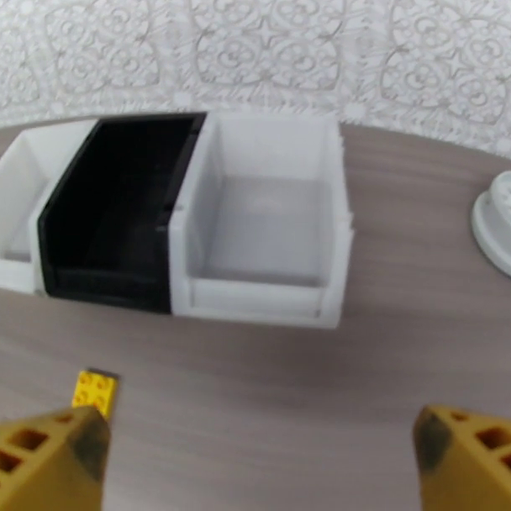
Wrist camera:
<question>As the frame is displayed, does the yellow brick at (96, 389) sit down or up from the black bin at (103, 220)?</question>
<answer>down</answer>
<question>which way should the gripper go, right or left, to give the black bin at (103, 220) more room?</question>
<answer>right</answer>
<question>Moving left or right — which one takes the gripper away from the yellow brick at (96, 389)?</question>
<answer>right</answer>
<question>Does forward motion of 20 cm put the gripper's fingertips on the far side of the point level with the yellow brick at (96, 389)?</question>
<answer>Yep</answer>
